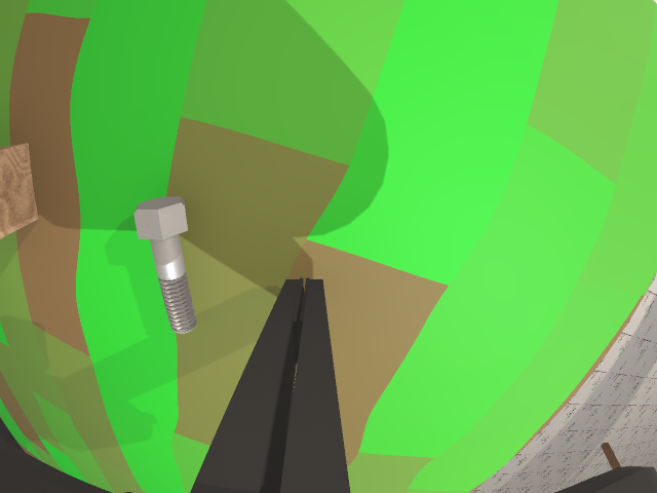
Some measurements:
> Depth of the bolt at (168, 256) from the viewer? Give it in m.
0.109 metres
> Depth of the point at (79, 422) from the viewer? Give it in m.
0.204 metres
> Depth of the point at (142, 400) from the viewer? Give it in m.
0.170 metres
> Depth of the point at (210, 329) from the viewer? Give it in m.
0.139 metres
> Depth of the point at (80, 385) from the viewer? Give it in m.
0.177 metres
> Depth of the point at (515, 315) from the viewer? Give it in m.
0.126 metres
